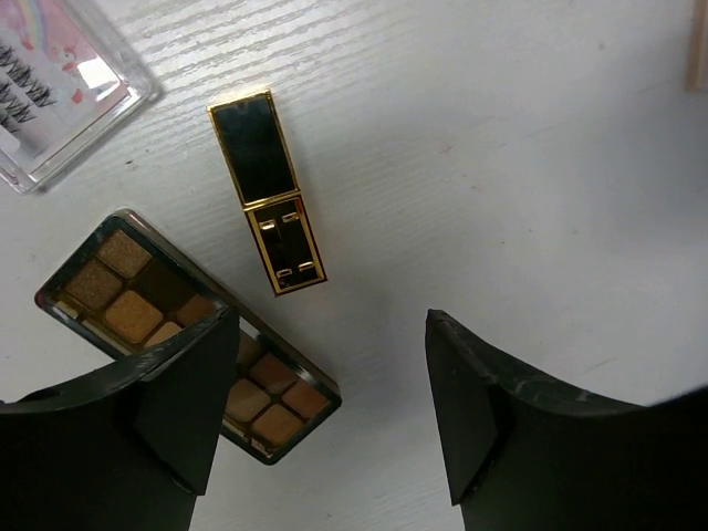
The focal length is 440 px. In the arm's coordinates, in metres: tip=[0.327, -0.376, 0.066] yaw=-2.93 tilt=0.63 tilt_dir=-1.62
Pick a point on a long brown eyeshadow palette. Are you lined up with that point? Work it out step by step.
Long brown eyeshadow palette: at (126, 292)
Where the gripper would land, going straight down: (314, 277)
Offset right in the image ≈ -0.079 m
Offset up in the image ≈ -0.001 m
Image right, in the arm's axes = (cos(yaw), sin(yaw)) = (cos(-2.93), sin(-2.93)) = (-0.978, -0.210)
Image up, in the arm's axes = (-sin(yaw), cos(yaw)) = (0.210, -0.978)
Move = offset right · image right + offset up · image up = -0.079 · (-0.978, -0.210) + (-0.001) · (0.210, -0.978) = (0.077, 0.018) m
Goal = tip + move = (0.327, -0.376) + (0.077, 0.018) = (0.404, -0.358) m
Length of the move = √(0.077² + 0.018²) = 0.079 m
Lined up (within 0.02 m)? 0.079 ≥ 0.02, so no
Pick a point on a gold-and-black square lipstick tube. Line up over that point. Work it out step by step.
Gold-and-black square lipstick tube: at (247, 126)
Where the gripper would land, going straight down: (314, 277)
Offset right in the image ≈ -0.025 m
Offset up in the image ≈ 0.064 m
Image right, in the arm's axes = (cos(yaw), sin(yaw)) = (cos(-2.93), sin(-2.93)) = (-0.978, -0.210)
Image up, in the arm's axes = (-sin(yaw), cos(yaw)) = (0.210, -0.978)
Move = offset right · image right + offset up · image up = -0.025 · (-0.978, -0.210) + 0.064 · (0.210, -0.978) = (0.038, -0.057) m
Goal = tip + move = (0.327, -0.376) + (0.038, -0.057) = (0.365, -0.433) m
Length of the move = √(0.038² + (-0.057)²) = 0.069 m
Lined up before the move (within 0.02 m)? 0.069 ≥ 0.02, so no
